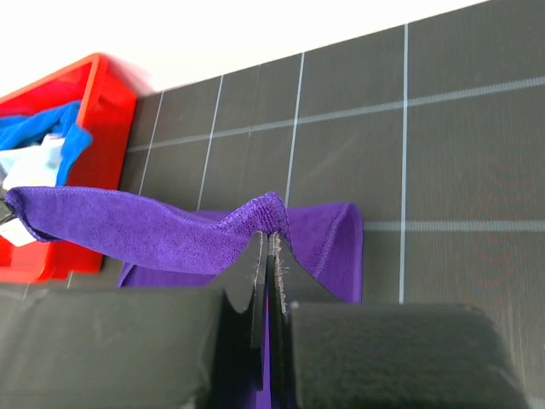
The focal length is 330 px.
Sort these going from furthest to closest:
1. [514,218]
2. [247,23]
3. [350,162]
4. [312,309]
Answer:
[247,23], [350,162], [514,218], [312,309]

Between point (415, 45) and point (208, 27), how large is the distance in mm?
217

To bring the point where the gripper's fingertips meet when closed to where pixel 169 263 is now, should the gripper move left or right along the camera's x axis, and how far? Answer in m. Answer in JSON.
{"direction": "left", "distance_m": 0.058}

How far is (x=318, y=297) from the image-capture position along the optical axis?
0.272 ft

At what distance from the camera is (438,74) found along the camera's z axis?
27.9 cm

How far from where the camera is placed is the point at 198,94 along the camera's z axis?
42.5cm

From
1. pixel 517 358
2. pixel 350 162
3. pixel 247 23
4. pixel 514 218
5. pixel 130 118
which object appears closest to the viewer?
pixel 517 358

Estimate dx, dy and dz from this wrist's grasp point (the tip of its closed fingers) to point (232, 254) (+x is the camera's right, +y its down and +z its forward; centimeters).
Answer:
(-1.7, 0.6, 0.9)

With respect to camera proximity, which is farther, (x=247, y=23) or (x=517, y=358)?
(x=247, y=23)

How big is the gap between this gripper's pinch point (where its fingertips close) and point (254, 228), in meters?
0.009

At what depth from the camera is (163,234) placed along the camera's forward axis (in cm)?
19.3

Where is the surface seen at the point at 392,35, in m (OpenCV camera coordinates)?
(0.112, -0.159, 0.311)

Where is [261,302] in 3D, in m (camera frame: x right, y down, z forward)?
(-0.003, 0.024, 0.080)

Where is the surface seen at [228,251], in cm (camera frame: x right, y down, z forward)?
(-2.2, 2.3, 15.9)

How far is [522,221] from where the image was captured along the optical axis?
0.22 meters

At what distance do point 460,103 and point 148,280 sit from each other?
1.136 ft

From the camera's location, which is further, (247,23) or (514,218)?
(247,23)

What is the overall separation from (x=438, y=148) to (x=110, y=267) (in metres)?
0.39

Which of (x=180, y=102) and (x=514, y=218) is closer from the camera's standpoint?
(x=514, y=218)

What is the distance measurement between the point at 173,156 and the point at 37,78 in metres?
0.28

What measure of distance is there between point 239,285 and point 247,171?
26.8 centimetres

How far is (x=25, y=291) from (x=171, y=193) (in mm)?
301

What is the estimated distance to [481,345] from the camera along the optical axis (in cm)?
3.2

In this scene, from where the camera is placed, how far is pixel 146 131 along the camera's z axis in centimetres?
45.6

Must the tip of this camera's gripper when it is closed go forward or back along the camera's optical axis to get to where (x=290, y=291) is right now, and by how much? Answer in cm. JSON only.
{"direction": "back", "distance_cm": 6.5}

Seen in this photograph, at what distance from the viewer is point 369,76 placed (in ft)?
1.02

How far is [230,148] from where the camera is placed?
1.216 ft
